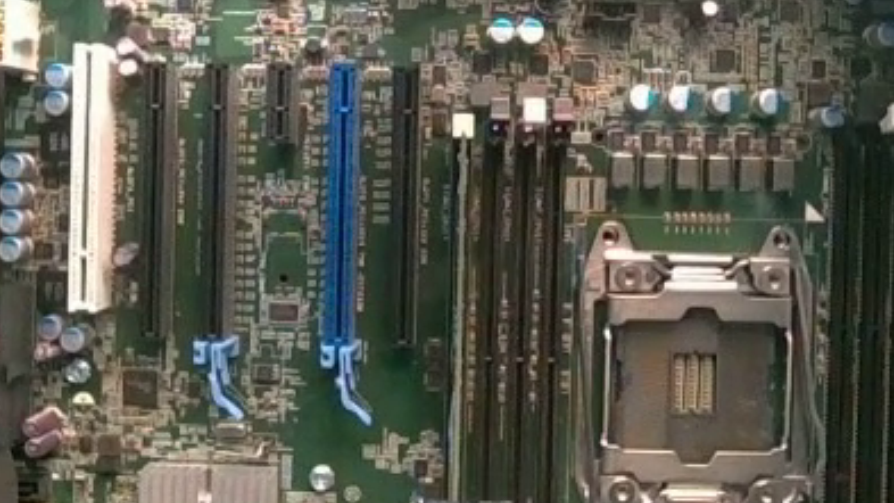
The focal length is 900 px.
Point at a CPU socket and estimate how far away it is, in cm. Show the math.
Position in the image: (690, 356)
Edges: (579, 379), (813, 385)
Span in the image = sqrt((813 - 579)**2 + (385 - 379)**2) = 234 px
Real span ~ 7.7 cm
Depth = focal length * real span / span in the image = 900 * 7.7 / 234 = 29.6 cm
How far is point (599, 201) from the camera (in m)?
0.297
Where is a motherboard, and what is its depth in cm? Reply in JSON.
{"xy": [392, 228], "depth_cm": 29.3}
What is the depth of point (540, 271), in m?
0.296
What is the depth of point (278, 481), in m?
0.296
